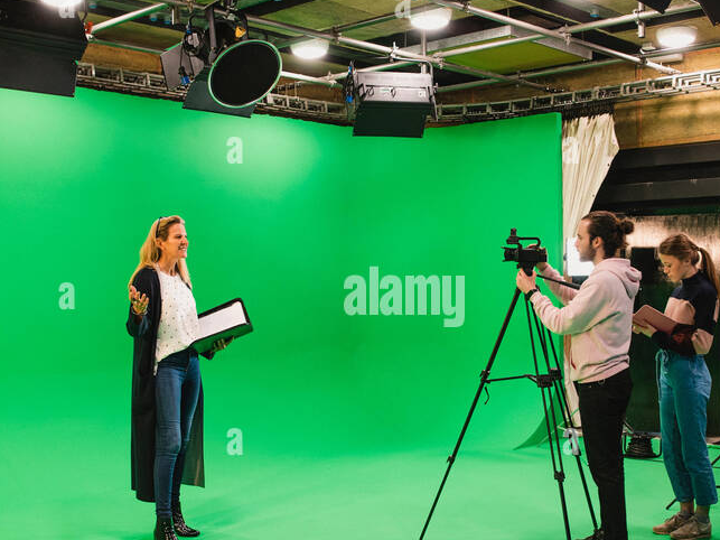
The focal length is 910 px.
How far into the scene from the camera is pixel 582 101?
793 cm

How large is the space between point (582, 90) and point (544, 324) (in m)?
4.22

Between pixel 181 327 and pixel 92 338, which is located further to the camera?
pixel 92 338

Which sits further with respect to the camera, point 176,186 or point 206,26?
point 176,186

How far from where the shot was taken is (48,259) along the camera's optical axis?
6904 mm

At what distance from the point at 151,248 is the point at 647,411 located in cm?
449

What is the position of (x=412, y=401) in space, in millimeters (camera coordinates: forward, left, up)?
(8580, -505, -1258)

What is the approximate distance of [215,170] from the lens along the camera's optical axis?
26.2 feet

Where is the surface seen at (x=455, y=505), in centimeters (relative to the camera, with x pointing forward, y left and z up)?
(537, -57, -142)

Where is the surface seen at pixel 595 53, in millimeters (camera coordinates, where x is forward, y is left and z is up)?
(7572, -1939, 1770)

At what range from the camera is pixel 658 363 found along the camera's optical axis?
4.56 m

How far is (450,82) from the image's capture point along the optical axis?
350 inches

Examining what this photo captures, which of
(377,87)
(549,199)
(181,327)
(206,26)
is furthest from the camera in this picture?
(549,199)

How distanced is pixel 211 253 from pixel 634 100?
379cm

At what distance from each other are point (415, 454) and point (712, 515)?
8.30ft

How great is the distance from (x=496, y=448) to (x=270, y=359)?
2.20 meters

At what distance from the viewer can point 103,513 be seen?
5213 millimetres

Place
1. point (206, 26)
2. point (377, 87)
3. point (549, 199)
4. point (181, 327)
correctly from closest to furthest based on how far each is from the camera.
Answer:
point (181, 327), point (206, 26), point (377, 87), point (549, 199)

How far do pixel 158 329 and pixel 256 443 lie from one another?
115 inches

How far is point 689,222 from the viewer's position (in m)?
7.64

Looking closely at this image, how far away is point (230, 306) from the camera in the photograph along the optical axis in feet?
15.4

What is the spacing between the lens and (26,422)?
656 centimetres

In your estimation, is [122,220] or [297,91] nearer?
[122,220]
